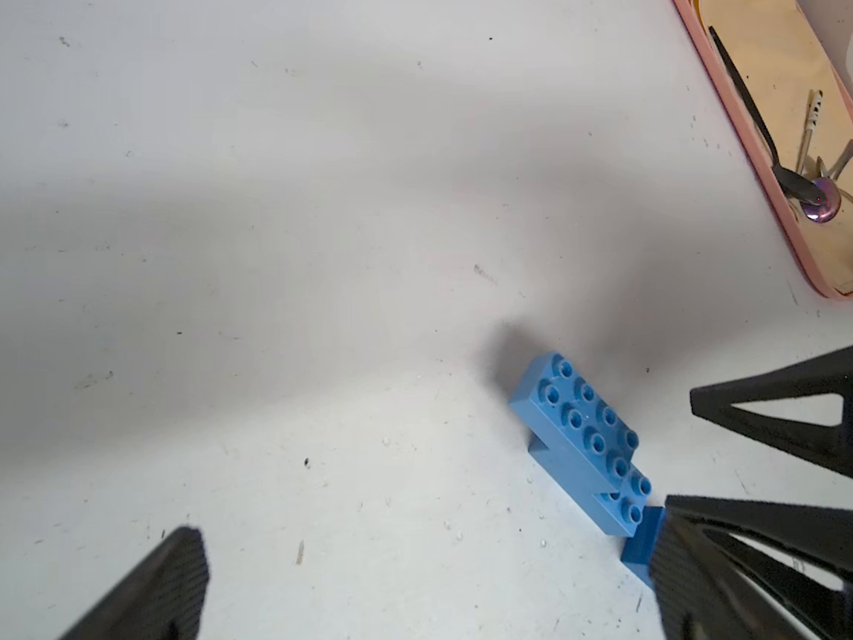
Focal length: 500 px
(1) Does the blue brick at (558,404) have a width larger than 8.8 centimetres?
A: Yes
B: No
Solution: B
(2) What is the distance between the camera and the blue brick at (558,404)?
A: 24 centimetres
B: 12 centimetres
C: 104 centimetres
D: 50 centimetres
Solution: A
